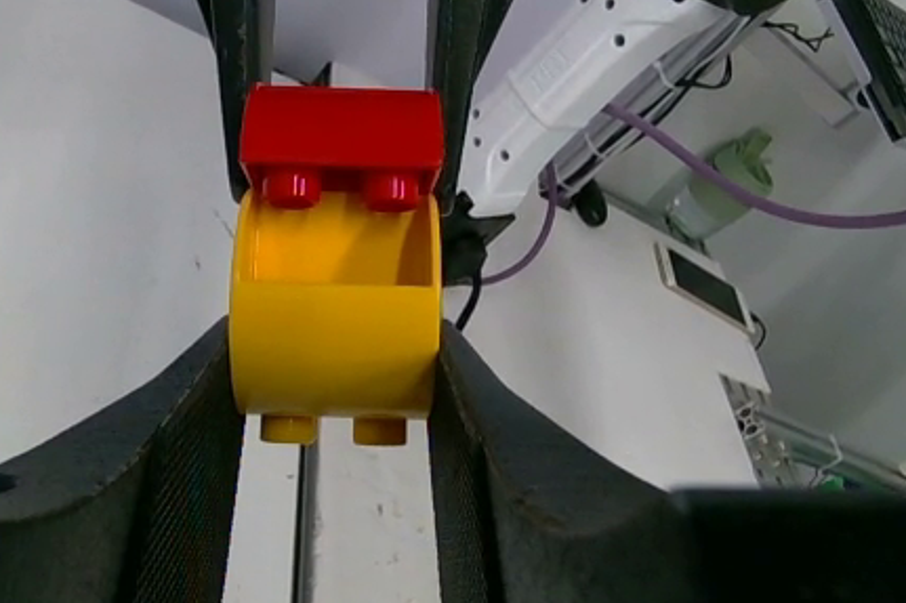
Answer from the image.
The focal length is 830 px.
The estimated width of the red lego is 16 millimeters.
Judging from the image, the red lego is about 31 millimeters long.
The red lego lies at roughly 127 millimeters from the camera.
